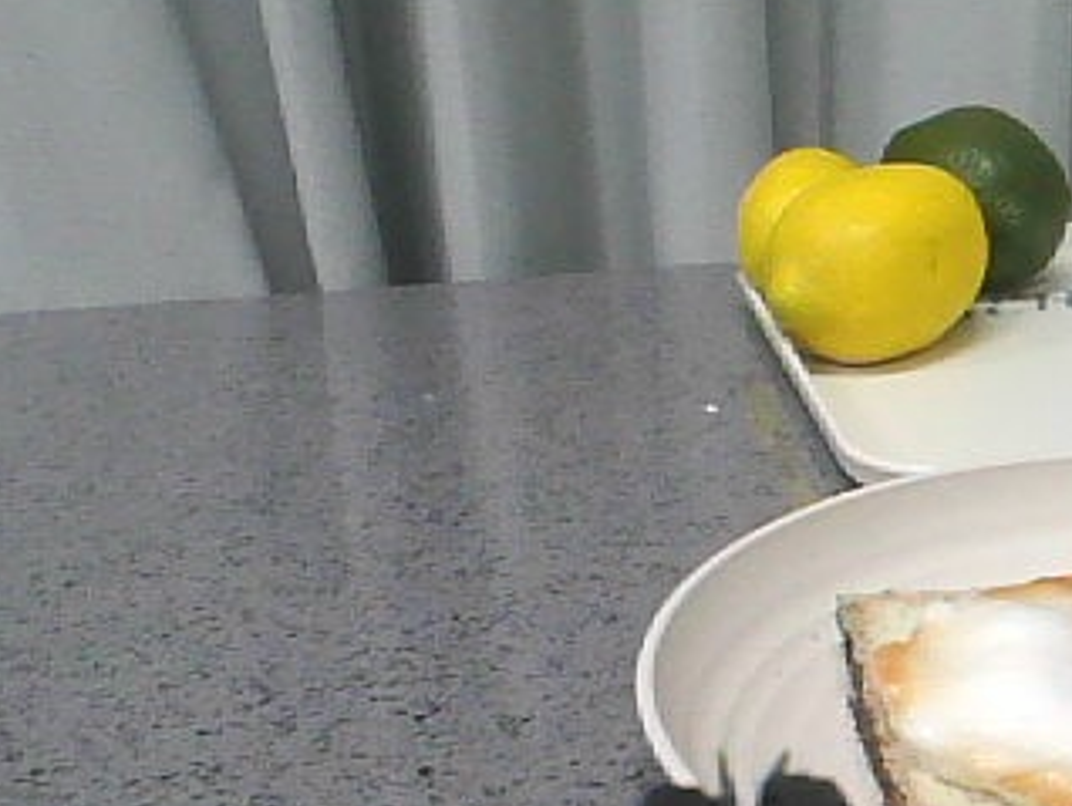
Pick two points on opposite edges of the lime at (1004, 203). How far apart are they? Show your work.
Physical span ≈ 6.7 cm
Opposite edges: (940, 116), (1048, 263)
Span in the image = √((1048 − 940)² + (263 − 116)²) = 182 px
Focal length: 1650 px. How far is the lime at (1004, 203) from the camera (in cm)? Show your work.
Distance = focal length × physical span / span in the image = 1650 × 6.7 / 182 = 60.7 cm
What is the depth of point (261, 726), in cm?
34.1
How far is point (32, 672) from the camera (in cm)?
37.2
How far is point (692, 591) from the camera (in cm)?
32.1
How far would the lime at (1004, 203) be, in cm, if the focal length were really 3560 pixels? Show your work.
Distance = focal length × physical span / span in the image = 3560 × 6.7 / 182 = 131.1 cm
